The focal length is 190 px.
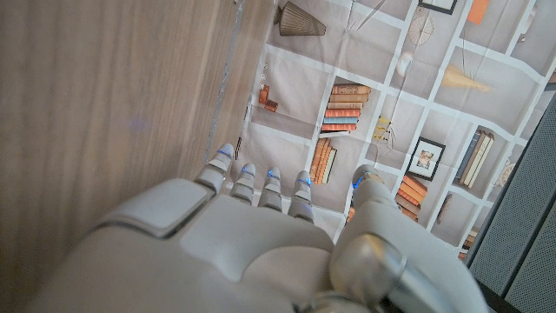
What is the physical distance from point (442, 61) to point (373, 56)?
0.193 m

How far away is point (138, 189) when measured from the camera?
0.492ft

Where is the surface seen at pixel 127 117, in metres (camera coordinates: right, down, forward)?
(-0.095, -0.026, 0.119)

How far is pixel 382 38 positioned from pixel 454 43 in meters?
0.199

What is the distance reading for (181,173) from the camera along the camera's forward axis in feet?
0.727

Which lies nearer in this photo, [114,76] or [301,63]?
[114,76]

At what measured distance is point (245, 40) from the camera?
32.5cm

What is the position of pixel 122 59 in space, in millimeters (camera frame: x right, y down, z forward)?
(-85, -52, 104)

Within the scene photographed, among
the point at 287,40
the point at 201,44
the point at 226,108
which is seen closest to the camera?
the point at 201,44

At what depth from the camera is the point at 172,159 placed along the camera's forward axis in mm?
192

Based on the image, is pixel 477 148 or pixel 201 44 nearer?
pixel 201 44

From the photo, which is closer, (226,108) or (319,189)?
(226,108)

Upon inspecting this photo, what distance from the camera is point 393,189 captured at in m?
0.615

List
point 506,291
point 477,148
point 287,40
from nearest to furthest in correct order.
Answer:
point 287,40, point 477,148, point 506,291

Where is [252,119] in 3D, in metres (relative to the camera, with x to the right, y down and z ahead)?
(-0.082, -0.114, 0.544)

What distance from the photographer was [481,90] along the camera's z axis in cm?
55.4

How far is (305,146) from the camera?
1.867ft

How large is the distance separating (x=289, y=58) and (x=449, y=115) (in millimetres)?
490

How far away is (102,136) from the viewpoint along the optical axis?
10.5 cm

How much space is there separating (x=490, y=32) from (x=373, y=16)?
325 mm

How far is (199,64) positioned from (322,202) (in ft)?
1.686

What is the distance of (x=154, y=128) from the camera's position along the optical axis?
148 millimetres

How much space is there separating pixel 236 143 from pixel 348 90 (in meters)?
0.341
